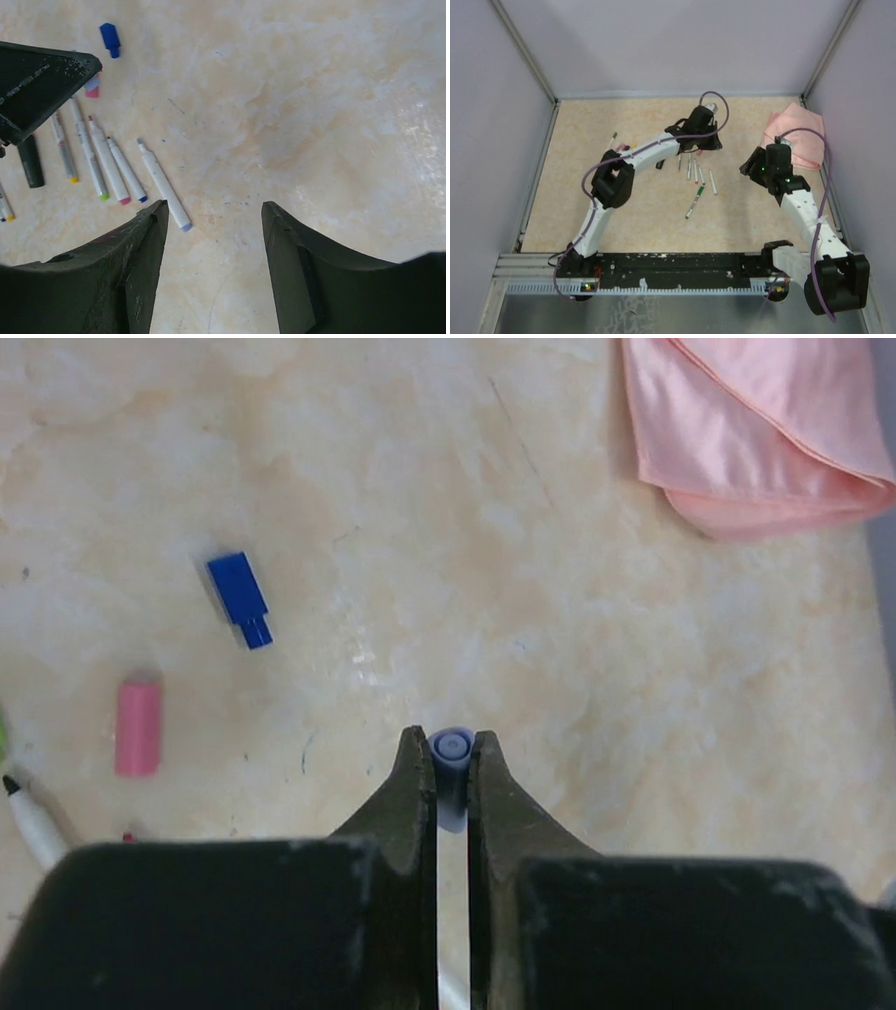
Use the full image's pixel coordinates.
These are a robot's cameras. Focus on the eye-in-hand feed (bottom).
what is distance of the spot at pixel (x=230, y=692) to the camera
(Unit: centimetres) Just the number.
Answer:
19.9
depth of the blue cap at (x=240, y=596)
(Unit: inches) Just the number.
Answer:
7.4
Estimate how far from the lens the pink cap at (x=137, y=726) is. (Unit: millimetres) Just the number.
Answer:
180
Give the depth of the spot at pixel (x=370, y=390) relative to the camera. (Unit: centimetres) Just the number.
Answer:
21.4
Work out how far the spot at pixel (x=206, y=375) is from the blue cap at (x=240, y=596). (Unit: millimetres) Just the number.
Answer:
77
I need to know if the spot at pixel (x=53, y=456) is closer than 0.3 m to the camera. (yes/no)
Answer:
yes
